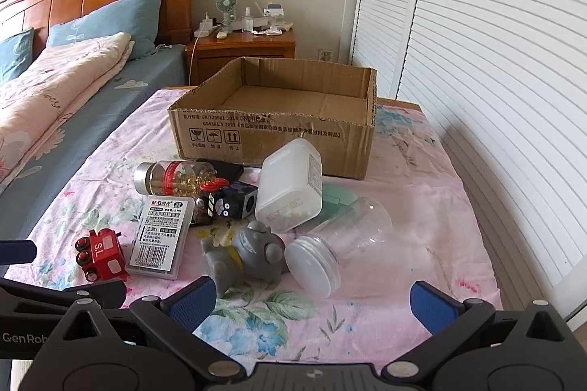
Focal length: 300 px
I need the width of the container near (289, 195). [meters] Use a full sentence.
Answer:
The container near (289, 195) has a width of 0.065m.
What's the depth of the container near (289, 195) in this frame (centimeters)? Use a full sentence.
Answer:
From the viewpoint of this photo, the container near (289, 195) is 27.0cm away.
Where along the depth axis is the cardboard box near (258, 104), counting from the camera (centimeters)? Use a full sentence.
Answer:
In this image, the depth of the cardboard box near (258, 104) is roughly 48.0cm.
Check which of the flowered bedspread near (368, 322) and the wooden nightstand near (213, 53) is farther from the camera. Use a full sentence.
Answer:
Between the wooden nightstand near (213, 53) and the flowered bedspread near (368, 322), the one that lies farther from the camera is the wooden nightstand.
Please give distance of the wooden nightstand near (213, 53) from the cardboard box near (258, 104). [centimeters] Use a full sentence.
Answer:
Taking depth into account, the wooden nightstand near (213, 53) and the cardboard box near (258, 104) are 86.6cm apart.
